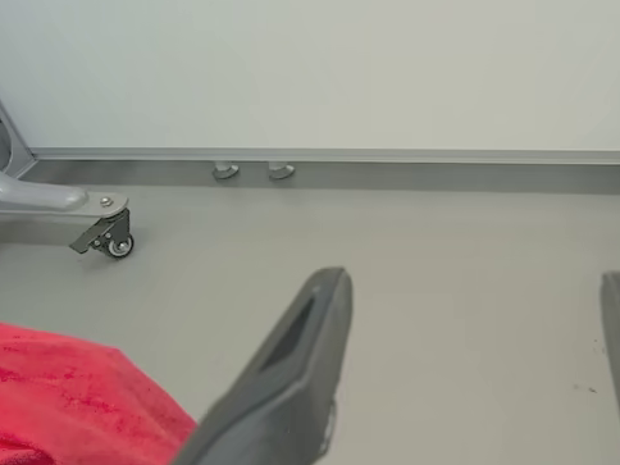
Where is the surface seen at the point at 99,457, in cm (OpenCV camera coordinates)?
(-7.2, 7.9, 23.9)

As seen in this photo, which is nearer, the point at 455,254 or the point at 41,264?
the point at 455,254

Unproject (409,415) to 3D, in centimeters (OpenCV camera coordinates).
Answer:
(9.4, 17.5, 59.4)

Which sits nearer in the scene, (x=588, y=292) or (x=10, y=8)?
(x=588, y=292)

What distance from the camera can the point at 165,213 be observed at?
0.967m

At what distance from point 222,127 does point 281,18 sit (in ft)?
0.626

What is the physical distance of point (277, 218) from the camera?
894 millimetres

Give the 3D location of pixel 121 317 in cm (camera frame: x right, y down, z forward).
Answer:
(-21.8, 10.1, 81.2)

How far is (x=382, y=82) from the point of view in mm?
759

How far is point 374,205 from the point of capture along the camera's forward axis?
86.6 cm

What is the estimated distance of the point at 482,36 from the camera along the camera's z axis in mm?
677

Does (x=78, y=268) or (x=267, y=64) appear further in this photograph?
(x=78, y=268)

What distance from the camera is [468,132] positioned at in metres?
0.762

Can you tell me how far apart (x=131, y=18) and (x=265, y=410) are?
813 millimetres

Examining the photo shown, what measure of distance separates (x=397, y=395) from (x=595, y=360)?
198 mm

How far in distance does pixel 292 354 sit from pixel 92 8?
829 millimetres

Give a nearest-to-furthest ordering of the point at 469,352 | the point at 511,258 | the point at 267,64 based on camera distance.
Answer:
the point at 469,352, the point at 511,258, the point at 267,64

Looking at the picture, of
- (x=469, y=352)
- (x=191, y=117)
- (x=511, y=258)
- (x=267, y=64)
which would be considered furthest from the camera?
(x=191, y=117)

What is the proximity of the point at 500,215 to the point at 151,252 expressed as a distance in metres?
0.463

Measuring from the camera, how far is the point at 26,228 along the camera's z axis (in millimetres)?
987

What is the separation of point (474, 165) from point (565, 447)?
1.506 feet

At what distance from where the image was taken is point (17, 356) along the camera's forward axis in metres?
0.259

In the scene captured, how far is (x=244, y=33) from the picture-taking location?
77.9 centimetres
